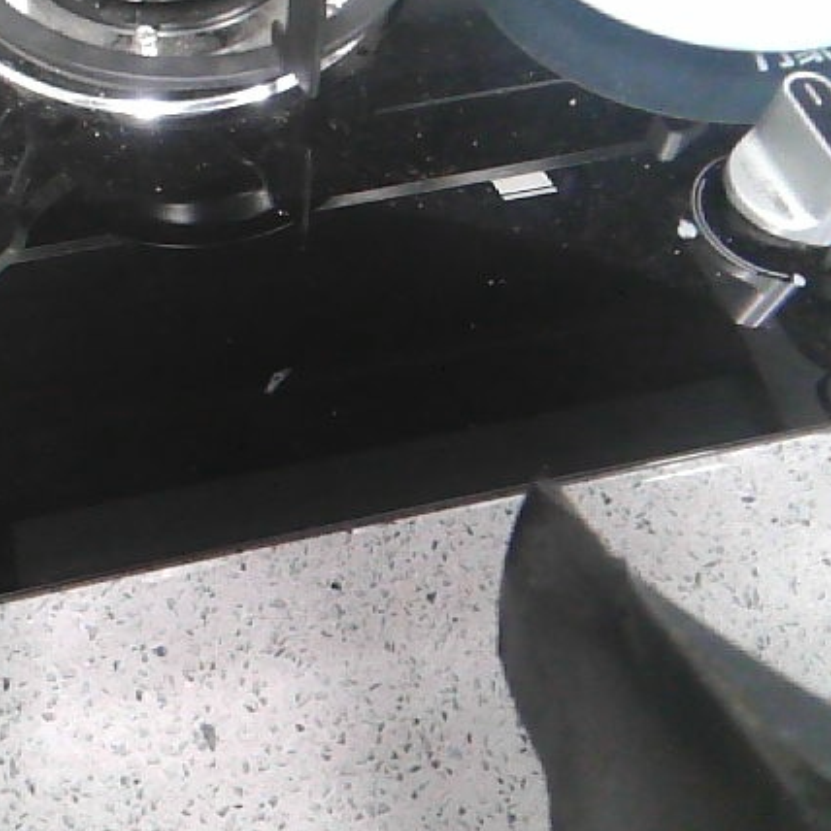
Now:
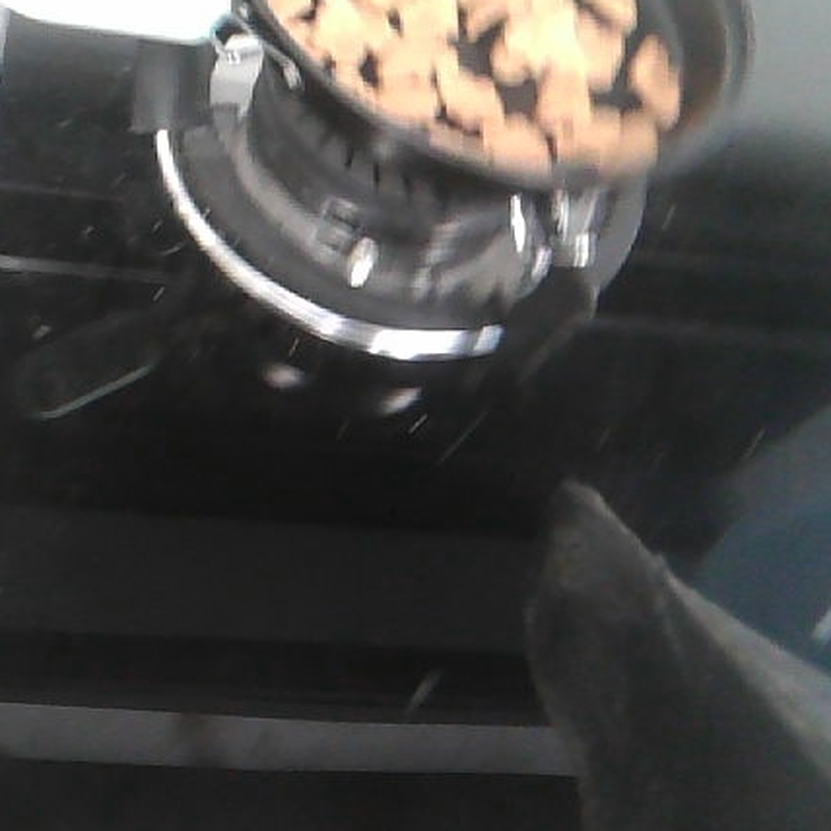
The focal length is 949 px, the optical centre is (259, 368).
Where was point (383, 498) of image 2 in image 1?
[213, 246]
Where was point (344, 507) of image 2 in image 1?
[176, 262]
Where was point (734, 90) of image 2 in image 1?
out of view
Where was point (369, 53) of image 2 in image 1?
out of view
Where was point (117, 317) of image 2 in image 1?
out of view
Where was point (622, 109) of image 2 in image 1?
out of view
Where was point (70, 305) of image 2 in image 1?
out of view
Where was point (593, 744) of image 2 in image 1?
on the gripper
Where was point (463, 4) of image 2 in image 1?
out of view
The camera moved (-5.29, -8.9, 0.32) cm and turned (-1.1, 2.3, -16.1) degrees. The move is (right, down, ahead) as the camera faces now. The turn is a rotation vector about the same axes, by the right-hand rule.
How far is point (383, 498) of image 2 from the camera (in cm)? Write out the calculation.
Match in image 1: (213, 246)
Lens distortion: small
With the camera's turn undone = (213, 246) rotated by (1.1, -2.3, 16.1) degrees = (213, 214)
Shift in y = 214 − 498 = -284 px
Pixels from centre = 214 − 368 = -154 px
Depth = (focal length × move down − pixels from centre × move ahead) ÷ shift = (949 × (-8.9) − (-154) × 0.32) ÷ (-284) = (-8446.1 − (-49.28)) ÷ (-284) = -8396.82 ÷ (-284) = 29.6 cm
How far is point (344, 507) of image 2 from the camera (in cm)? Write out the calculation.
Match in image 1: (176, 262)
Lens distortion: small
With the camera's turn undone = (176, 262) rotated by (1.1, -2.3, 16.1) degrees = (173, 219)
Shift in y = 219 − 507 = -288 px
Pixels from centre = 219 − 368 = -149 px
Depth = (focal length × move down − pixels from centre × move ahead) ÷ shift = (949 × (-8.9) − (-149) × 0.32) ÷ (-288) = (-8446.1 − (-47.68)) ÷ (-288) = -8398.42 ÷ (-288) = 29.2 cm
